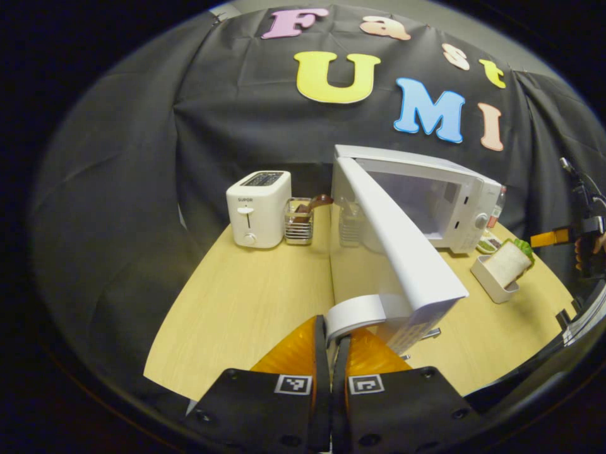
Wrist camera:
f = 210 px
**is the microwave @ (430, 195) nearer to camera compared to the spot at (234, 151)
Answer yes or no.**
yes

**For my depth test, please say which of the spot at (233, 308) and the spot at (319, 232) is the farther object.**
the spot at (319, 232)

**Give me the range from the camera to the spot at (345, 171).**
276 millimeters

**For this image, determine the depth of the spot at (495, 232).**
568 millimeters

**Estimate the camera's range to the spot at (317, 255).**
504 millimeters

